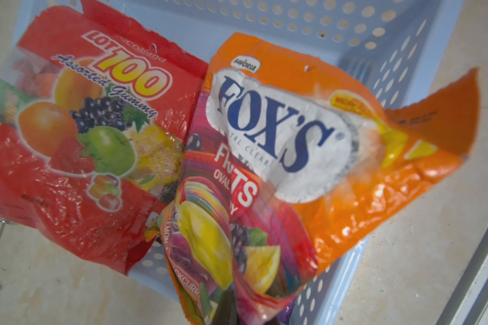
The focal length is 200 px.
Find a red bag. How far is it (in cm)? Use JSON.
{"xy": [55, 132], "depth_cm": 13.3}
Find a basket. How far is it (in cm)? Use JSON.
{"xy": [347, 25], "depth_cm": 16.6}
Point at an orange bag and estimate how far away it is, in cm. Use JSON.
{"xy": [347, 195], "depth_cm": 5.5}
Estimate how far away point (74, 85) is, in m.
0.134
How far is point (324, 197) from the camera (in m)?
0.058
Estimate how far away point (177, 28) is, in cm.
23.3
